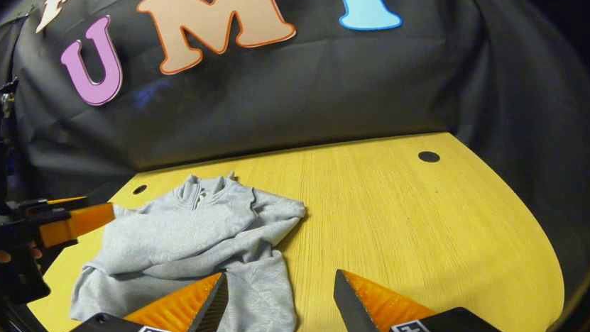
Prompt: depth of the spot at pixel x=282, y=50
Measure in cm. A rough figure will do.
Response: It's 50 cm away.

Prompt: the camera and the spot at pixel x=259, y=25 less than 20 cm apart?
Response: no

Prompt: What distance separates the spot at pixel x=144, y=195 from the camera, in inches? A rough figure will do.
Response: Depth: 23 in.

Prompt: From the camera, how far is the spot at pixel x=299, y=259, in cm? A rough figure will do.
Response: About 31 cm from the camera.

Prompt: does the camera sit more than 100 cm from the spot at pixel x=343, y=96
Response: no

